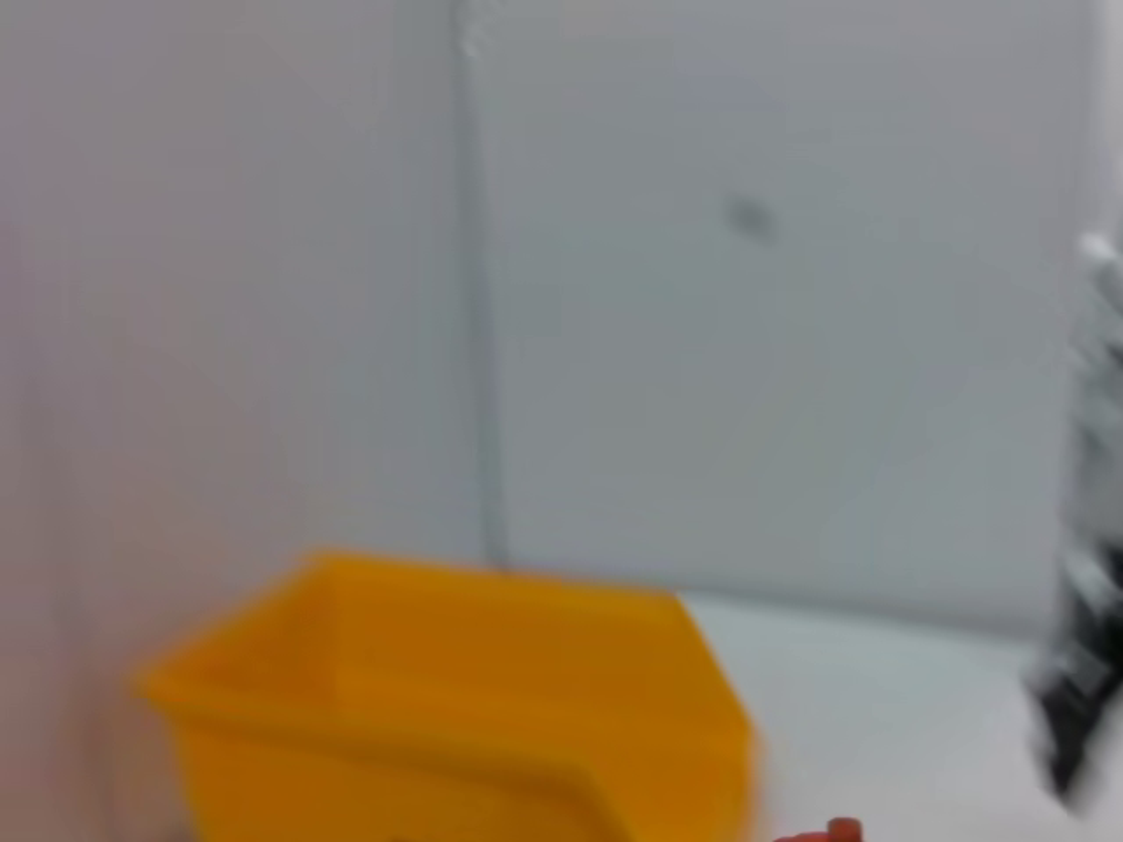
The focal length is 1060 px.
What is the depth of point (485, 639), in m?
0.49
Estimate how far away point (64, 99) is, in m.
0.43
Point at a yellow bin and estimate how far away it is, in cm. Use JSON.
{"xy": [457, 709], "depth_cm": 50.5}
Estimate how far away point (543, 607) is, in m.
0.48
